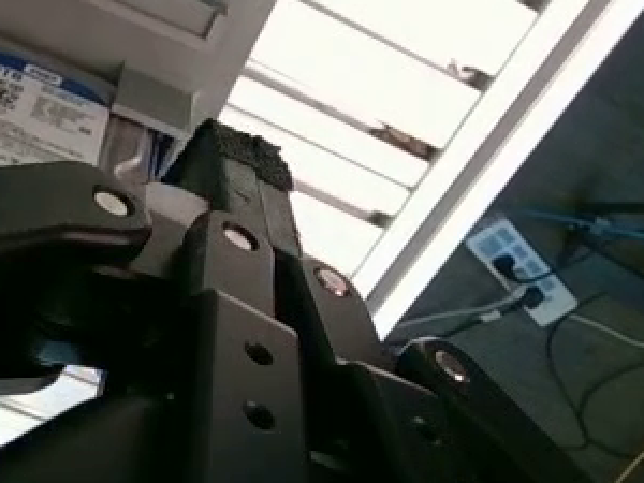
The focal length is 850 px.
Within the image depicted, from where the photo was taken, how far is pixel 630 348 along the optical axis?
5.228 feet

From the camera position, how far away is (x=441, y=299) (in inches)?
59.46

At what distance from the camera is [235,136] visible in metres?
0.18

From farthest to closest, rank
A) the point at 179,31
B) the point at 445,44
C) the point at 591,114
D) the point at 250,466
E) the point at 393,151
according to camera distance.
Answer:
the point at 591,114 → the point at 393,151 → the point at 445,44 → the point at 179,31 → the point at 250,466

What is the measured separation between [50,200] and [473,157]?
0.32 metres

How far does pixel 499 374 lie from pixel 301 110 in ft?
4.26

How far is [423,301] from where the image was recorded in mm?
1511

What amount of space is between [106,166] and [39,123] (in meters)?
0.03

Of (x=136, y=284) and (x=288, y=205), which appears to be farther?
(x=288, y=205)

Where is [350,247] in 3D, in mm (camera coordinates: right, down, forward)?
(13, 3, 428)

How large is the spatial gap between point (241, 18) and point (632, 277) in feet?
4.07

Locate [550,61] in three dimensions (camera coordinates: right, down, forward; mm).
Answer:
(97, -78, 386)

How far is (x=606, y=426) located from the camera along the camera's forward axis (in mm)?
1694

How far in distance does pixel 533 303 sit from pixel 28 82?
1290 millimetres

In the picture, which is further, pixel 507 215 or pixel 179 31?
pixel 507 215

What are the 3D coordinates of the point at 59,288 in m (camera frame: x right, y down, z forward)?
(-0.034, 0.006, 0.106)

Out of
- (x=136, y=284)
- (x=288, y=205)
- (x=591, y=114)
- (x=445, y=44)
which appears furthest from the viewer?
(x=591, y=114)

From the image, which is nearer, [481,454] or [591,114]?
[481,454]

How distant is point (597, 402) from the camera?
1661mm

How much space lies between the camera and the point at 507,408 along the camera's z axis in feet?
0.41

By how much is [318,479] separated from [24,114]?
0.775ft

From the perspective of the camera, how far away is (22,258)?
3.89 inches

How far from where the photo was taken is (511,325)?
1545mm
